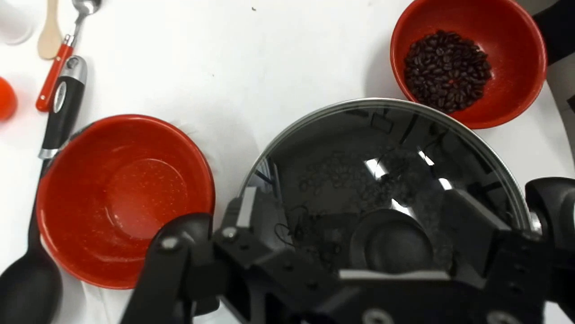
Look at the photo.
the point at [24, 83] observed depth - 16.2 in
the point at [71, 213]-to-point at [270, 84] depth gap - 2.7 in
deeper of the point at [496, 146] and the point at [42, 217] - the point at [496, 146]
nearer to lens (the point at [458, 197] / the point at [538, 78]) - the point at [458, 197]
